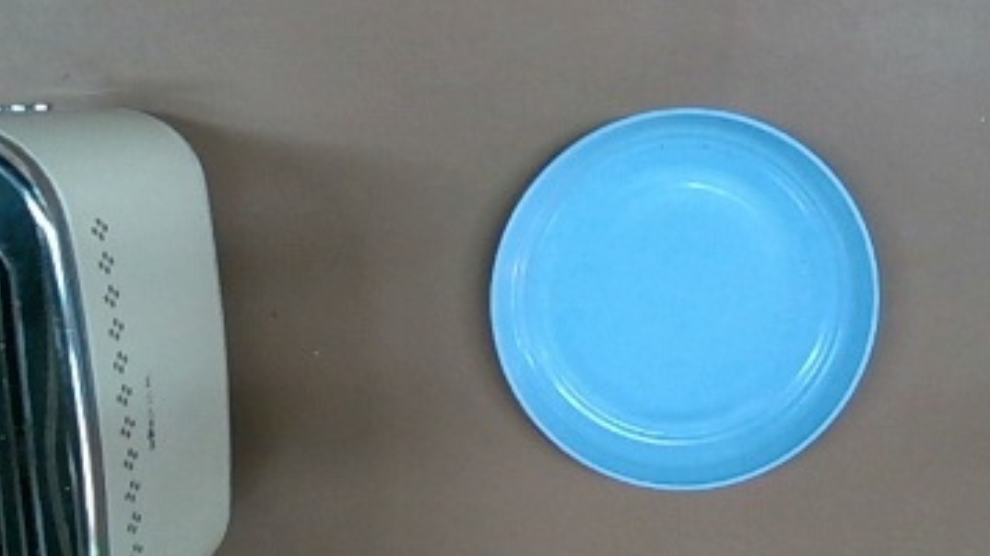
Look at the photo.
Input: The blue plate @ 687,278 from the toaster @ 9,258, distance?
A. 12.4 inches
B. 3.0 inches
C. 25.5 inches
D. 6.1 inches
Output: A
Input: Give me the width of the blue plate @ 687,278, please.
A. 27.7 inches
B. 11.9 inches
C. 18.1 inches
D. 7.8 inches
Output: D
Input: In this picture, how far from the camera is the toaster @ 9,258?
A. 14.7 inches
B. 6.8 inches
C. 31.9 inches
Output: A
